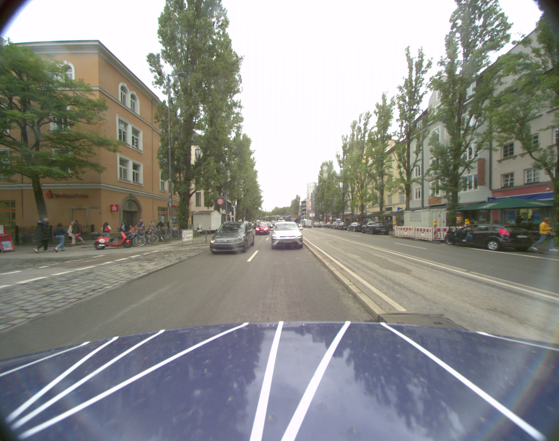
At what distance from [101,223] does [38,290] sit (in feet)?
51.7

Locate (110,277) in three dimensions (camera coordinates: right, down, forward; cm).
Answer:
(-528, 180, 626)

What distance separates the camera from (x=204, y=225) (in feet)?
82.6

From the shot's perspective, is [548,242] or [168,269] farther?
[548,242]

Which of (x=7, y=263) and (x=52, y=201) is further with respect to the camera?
(x=52, y=201)

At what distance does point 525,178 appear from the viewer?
18.1m

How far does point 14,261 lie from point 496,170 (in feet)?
123

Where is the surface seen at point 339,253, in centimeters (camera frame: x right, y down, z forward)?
(288, 156, 931)

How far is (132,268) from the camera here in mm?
7323

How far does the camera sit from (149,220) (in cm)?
2362

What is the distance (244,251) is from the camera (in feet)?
31.7

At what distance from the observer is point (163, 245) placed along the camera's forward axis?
1429 cm

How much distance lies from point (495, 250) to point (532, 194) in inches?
558

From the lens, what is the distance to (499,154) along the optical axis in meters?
20.3

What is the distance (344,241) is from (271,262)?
27.4 feet

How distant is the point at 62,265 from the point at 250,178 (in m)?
36.8

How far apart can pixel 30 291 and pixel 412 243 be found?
1912 cm

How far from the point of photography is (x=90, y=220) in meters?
17.5

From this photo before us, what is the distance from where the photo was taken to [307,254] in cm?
992

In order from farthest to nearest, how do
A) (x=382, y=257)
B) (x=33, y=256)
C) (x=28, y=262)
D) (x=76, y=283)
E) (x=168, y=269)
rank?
(x=33, y=256) > (x=28, y=262) > (x=382, y=257) > (x=168, y=269) > (x=76, y=283)

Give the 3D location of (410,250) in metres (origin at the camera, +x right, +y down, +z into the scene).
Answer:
(7.46, 1.73, 11.08)

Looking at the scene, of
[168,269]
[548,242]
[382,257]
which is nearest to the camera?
[168,269]
